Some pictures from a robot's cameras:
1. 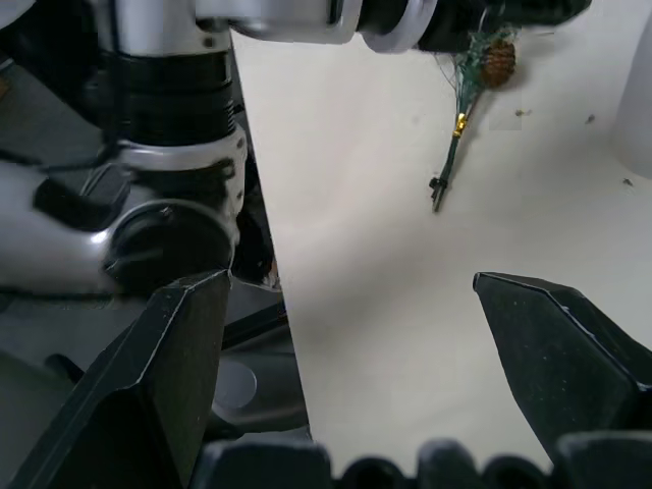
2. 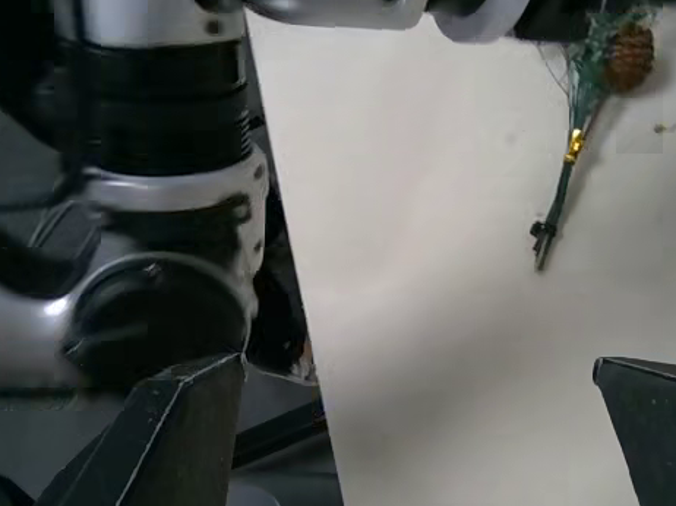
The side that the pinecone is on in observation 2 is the right.
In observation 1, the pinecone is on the right.
